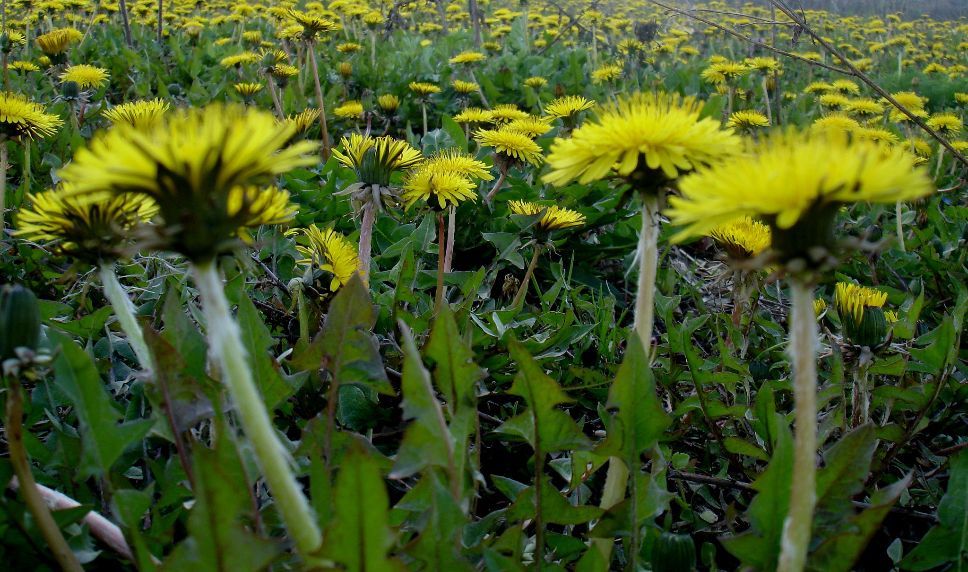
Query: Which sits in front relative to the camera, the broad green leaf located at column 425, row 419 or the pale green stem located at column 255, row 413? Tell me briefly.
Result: The closer one is the pale green stem.
